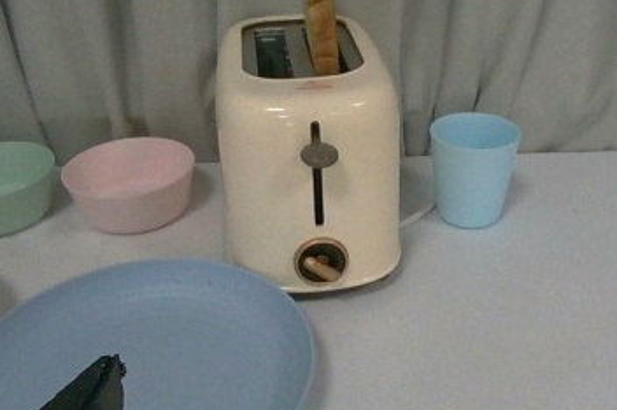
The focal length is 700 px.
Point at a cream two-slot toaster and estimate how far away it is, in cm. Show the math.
Pixel: (309, 142)
Edges: (221, 158), (400, 148)
Apparent span = sqrt((400 - 221)**2 + (158 - 148)**2) = 179 px
Actual span ~ 12.5 cm
Depth = focal length * actual span / apparent span = 700 * 12.5 / 179 = 48.9 cm
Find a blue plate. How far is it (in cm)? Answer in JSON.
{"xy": [214, 347], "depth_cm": 47.9}
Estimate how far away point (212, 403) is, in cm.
43.5
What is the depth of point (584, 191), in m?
0.667
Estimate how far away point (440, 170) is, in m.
0.603
